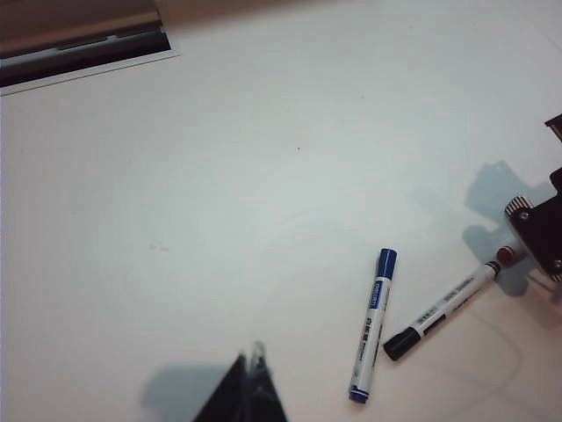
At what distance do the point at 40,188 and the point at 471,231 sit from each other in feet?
1.53

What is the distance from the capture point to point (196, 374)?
0.35m

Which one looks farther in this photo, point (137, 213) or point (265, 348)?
point (137, 213)

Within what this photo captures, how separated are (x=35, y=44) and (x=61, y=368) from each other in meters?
0.44

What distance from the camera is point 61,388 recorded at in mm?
342

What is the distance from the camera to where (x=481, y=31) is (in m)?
0.59

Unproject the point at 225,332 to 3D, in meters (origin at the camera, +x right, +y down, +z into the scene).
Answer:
(-0.058, 0.111, 0.368)

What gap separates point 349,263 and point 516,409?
189 mm

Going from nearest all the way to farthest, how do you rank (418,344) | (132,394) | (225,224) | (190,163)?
(132,394) < (418,344) < (225,224) < (190,163)

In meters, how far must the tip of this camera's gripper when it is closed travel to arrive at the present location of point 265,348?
0.28

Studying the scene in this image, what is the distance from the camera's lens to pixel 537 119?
0.51 metres

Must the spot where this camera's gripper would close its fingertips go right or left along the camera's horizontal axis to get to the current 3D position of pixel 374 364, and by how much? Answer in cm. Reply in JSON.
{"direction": "right", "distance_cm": 8.5}

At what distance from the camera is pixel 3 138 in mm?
468

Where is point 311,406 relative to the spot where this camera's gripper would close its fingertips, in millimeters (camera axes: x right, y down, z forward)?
(29, 128, 246)

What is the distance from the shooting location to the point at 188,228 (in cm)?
41.9

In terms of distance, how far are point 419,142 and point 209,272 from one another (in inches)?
11.44

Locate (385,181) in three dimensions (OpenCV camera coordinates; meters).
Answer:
(0.111, -0.035, 0.454)

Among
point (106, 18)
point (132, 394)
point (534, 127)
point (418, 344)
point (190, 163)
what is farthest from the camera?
point (106, 18)

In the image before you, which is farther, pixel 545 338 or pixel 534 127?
pixel 534 127

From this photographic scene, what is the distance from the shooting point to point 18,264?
0.40m

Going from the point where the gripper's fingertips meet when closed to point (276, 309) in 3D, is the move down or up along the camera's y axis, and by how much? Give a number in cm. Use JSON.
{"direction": "down", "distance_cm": 5.5}

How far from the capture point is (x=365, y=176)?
0.46 meters

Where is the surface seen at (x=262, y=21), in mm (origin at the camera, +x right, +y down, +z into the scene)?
(-38, -277, 583)

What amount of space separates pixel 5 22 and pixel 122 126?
0.777 feet

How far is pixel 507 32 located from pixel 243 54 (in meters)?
0.39

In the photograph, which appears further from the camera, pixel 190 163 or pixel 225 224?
pixel 190 163

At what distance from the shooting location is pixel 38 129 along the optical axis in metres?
0.48
